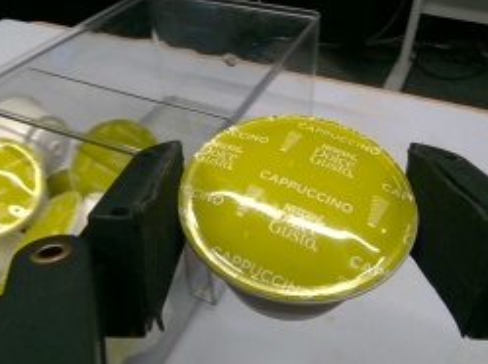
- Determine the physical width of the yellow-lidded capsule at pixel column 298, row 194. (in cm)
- 4.6 cm
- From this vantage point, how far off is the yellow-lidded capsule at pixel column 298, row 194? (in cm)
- 8.3 cm
